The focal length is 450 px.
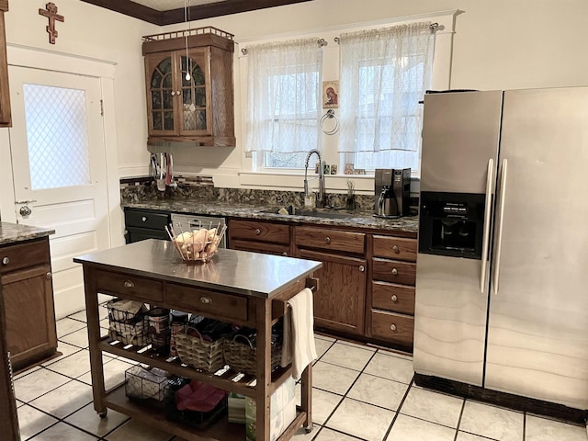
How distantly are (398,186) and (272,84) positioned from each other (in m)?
1.52

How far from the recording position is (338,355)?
3180 millimetres

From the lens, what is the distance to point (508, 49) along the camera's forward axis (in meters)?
3.17

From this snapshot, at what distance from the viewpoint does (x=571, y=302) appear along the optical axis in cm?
231

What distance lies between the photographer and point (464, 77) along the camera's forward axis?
331cm

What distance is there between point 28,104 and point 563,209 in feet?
12.3

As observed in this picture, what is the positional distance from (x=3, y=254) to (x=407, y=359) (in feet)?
8.89

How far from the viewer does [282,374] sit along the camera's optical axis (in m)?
2.02

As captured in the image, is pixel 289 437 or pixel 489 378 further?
pixel 489 378

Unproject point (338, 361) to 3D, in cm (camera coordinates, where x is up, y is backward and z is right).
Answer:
(-98, -309, 31)

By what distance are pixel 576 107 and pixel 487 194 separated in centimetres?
58

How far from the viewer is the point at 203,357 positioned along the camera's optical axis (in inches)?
80.7

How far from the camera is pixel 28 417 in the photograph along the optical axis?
7.98ft

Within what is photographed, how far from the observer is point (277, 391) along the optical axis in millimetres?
2053

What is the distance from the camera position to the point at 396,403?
8.47ft

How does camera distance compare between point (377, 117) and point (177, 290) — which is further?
point (377, 117)

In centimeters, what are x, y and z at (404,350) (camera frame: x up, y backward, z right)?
(-93, -320, 79)

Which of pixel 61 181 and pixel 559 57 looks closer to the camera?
pixel 559 57

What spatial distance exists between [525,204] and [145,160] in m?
3.58

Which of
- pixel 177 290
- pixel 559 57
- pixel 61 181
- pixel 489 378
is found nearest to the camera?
pixel 177 290

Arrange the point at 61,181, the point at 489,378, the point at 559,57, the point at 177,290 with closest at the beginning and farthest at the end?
the point at 177,290 < the point at 489,378 < the point at 559,57 < the point at 61,181

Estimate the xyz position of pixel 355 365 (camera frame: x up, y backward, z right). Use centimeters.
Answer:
(-98, -303, 42)

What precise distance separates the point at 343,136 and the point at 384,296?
1384mm
